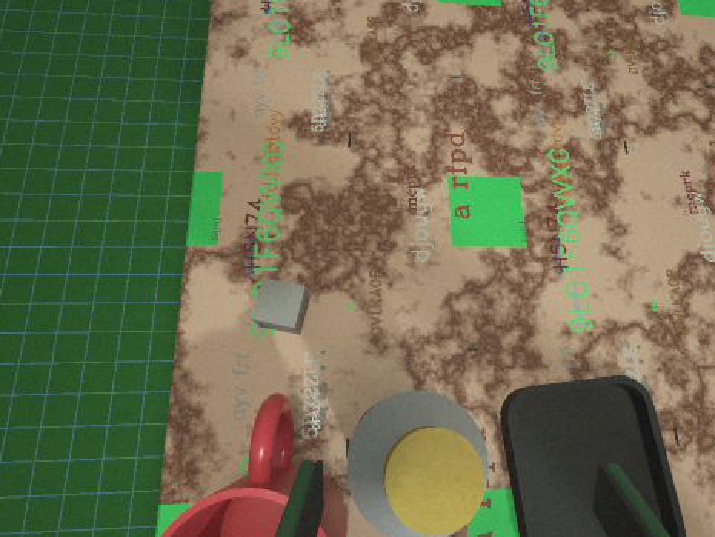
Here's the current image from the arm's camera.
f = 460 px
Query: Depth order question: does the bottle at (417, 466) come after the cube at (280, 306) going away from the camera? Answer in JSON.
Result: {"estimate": false}
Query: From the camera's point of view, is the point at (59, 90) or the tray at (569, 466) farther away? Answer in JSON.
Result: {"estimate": "point at (59, 90)"}
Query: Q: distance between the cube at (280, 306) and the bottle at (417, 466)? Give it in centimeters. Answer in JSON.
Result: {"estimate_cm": 15.3}
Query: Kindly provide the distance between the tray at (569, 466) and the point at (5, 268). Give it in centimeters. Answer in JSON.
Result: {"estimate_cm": 108.2}
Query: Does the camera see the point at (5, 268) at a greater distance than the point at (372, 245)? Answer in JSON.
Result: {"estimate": true}
